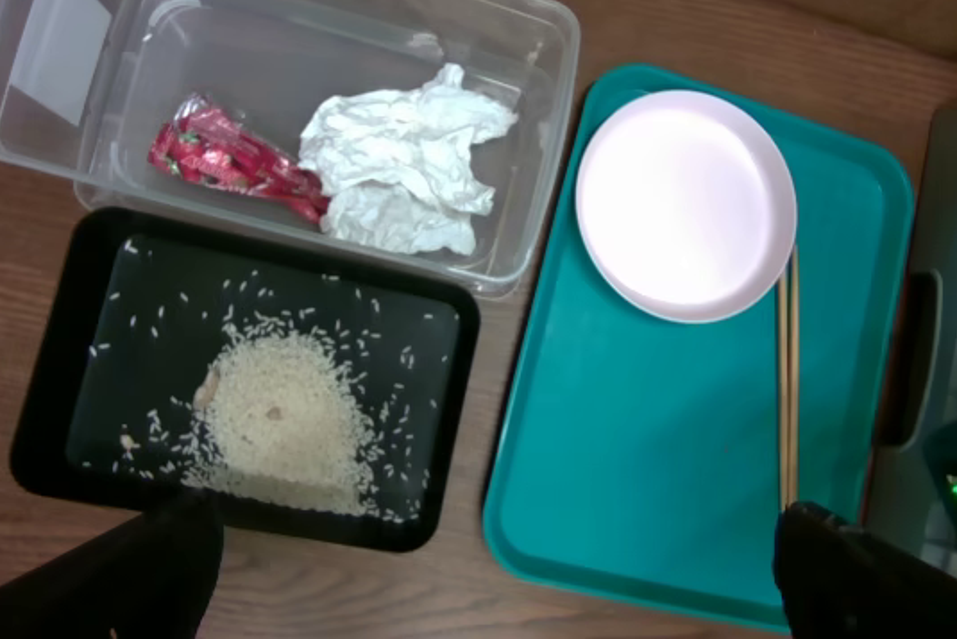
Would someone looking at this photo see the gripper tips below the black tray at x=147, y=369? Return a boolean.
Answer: True
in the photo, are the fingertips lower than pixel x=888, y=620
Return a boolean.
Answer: False
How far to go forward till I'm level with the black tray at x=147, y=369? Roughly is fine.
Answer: 28 cm
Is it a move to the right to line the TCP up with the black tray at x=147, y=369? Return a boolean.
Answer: False
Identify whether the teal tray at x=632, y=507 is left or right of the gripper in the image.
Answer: Right
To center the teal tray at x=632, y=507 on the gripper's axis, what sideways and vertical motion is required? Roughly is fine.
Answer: 10 cm right and 26 cm down
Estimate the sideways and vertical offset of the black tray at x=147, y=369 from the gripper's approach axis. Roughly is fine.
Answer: 25 cm left and 14 cm down
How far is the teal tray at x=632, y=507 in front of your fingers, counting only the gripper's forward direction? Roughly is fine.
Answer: 28 cm
